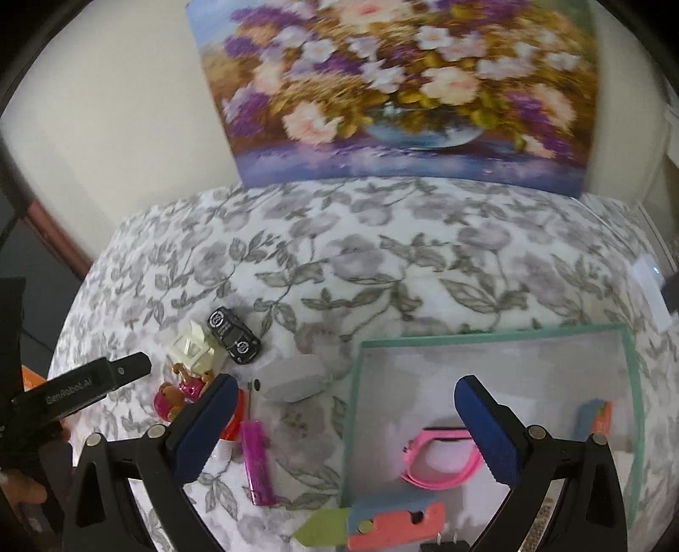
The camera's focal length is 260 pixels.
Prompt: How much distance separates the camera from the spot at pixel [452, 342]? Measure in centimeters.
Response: 19.8 centimeters

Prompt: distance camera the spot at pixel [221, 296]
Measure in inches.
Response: 11.6 inches

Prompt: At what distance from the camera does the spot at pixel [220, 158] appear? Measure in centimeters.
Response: 40.6 centimeters

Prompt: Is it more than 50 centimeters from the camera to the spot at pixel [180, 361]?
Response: Nope

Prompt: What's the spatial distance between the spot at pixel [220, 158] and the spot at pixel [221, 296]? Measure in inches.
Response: 11.8 inches

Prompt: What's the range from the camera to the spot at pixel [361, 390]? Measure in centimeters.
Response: 21.0 centimeters

